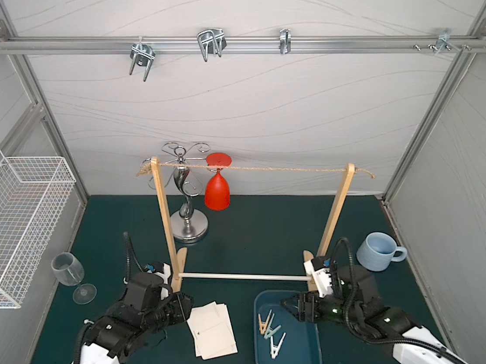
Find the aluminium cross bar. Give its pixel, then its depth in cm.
(209, 41), 78.5 cm
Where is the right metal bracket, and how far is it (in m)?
(443, 43), 0.793 m
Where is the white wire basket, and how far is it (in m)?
(5, 217), 0.751 m
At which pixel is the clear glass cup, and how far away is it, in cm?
(69, 271), 88.2 cm
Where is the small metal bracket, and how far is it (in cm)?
(284, 44), 80.0 cm
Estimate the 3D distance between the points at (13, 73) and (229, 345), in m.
0.940
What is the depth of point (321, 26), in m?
0.815
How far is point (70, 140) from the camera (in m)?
1.077
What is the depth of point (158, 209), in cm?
76.3
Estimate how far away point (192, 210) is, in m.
1.079
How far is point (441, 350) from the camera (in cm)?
50.6
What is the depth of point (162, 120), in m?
1.011
